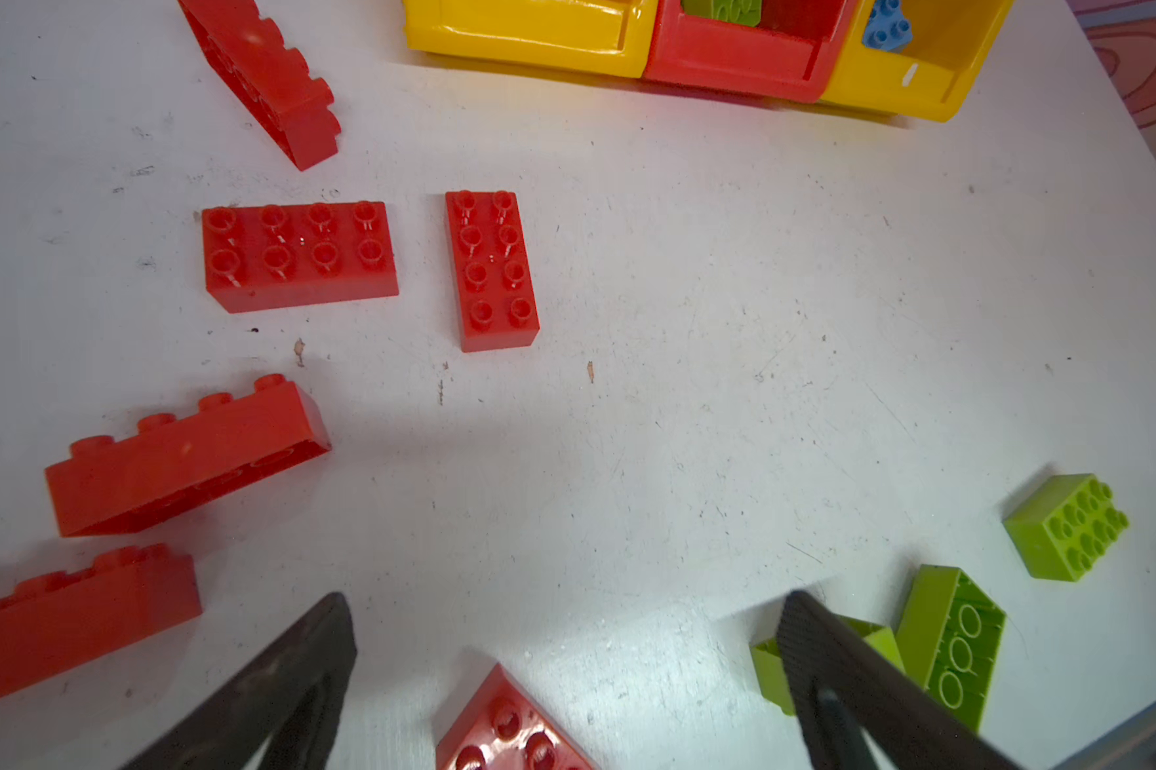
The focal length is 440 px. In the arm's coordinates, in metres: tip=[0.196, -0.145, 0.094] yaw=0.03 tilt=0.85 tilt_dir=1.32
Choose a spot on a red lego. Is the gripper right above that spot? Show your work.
Red lego: pixel (511, 726)
Spot straight below the gripper: (494, 584)
Error right in the image ≈ 0.005 m
Error up in the image ≈ -0.039 m
Image right, in the arm's axes = (cos(yaw), sin(yaw)) = (cos(0.03), sin(0.03)) = (1.000, 0.030)
Image up, in the arm's axes = (-sin(yaw), cos(yaw)) = (-0.030, 1.000)
Move = error right · image right + error up · image up = 0.005 · (1.000, 0.030) + (-0.039) · (-0.030, 1.000) = (0.006, -0.039) m
Target = tip + move = (0.196, -0.145) + (0.006, -0.039) = (0.202, -0.184) m
Length of the move = √(0.006² + (-0.039)²) = 0.039 m
Lined up (within 0.02 m)? 0.039 ≥ 0.02, so no
